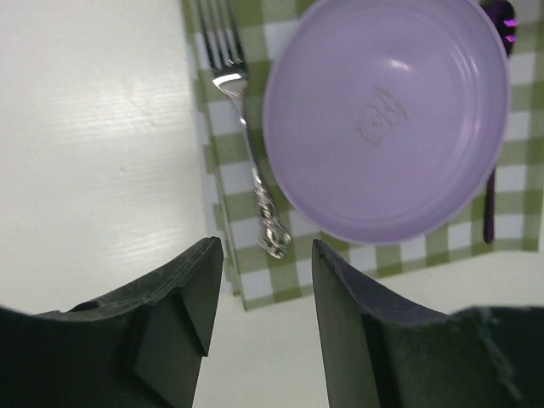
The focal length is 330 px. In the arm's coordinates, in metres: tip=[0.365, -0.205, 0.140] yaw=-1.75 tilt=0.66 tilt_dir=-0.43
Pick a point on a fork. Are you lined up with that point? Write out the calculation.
Fork: at (252, 162)
Where the gripper would land if lowered vertically: (243, 188)
Offset right in the picture ≈ 0.007 m
Offset up in the picture ≈ 0.021 m
Picture right, in the arm's axes = (cos(yaw), sin(yaw)) = (cos(-1.75), sin(-1.75)) = (-0.178, -0.984)
Picture up, in the arm's axes = (-sin(yaw), cos(yaw)) = (0.984, -0.178)
Move = offset right × picture right + offset up × picture up = 0.007 × (-0.178, -0.984) + 0.021 × (0.984, -0.178) = (0.019, -0.011) m
Target = tip + move = (0.365, -0.205) + (0.019, -0.011) = (0.384, -0.216) m
Distance to move = √(0.019² + (-0.011)²) = 0.022 m
Lined up (within 0.02 m)? 0.022 ≥ 0.02, so no
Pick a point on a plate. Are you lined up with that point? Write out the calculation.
Plate: at (387, 119)
Where the gripper would land if lowered vertically: (243, 188)
Offset right in the picture ≈ 0.118 m
Offset up in the picture ≈ 0.055 m
Picture right, in the arm's axes = (cos(yaw), sin(yaw)) = (cos(-1.75), sin(-1.75)) = (-0.178, -0.984)
Picture up, in the arm's axes = (-sin(yaw), cos(yaw)) = (0.984, -0.178)
Move = offset right × picture right + offset up × picture up = 0.118 × (-0.178, -0.984) + 0.055 × (0.984, -0.178) = (0.033, -0.126) m
Target = tip + move = (0.365, -0.205) + (0.033, -0.126) = (0.398, -0.331) m
Distance to move = √(0.033² + (-0.126)²) = 0.130 m
Lined up (within 0.02 m)? 0.130 ≥ 0.02, so no
